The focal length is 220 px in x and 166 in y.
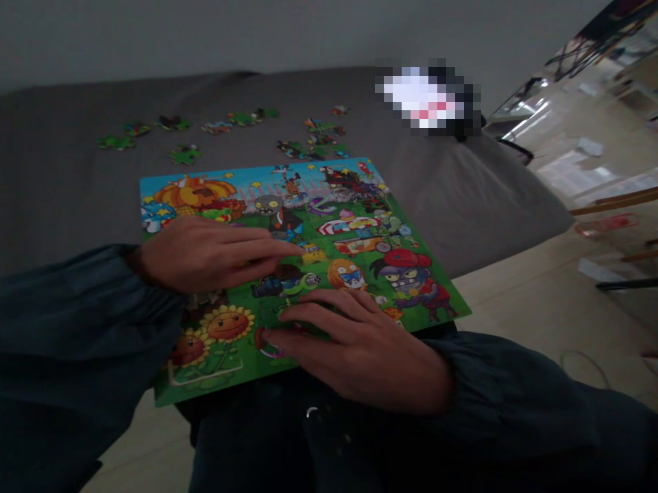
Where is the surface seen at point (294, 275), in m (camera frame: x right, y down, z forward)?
(-0.036, 0.041, 0.227)

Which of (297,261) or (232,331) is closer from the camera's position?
(232,331)

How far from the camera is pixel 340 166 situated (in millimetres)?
312

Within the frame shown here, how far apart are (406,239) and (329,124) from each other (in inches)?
10.58

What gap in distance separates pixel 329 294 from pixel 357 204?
0.17 meters

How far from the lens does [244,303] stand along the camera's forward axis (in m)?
0.21

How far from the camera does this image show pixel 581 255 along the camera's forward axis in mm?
1474

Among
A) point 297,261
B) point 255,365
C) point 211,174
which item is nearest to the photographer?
point 255,365

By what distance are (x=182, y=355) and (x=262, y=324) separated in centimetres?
7.0

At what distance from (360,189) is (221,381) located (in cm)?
30.7

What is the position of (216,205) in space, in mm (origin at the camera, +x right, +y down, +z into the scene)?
(-131, -64, 249)

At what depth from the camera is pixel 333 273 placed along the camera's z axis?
0.23 metres

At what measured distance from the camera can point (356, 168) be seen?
0.32 metres

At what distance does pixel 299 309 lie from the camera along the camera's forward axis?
170 mm

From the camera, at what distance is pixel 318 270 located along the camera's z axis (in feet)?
0.76

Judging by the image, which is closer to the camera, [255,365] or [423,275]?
[255,365]

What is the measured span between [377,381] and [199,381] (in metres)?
0.14

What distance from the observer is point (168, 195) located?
244 millimetres

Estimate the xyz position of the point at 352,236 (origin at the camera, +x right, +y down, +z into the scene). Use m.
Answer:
(0.027, -0.016, 0.261)

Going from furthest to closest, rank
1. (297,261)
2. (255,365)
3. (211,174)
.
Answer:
(211,174), (297,261), (255,365)

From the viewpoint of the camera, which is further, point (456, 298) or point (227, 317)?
point (456, 298)

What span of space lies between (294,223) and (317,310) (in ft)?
0.46

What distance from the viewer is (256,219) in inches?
9.82
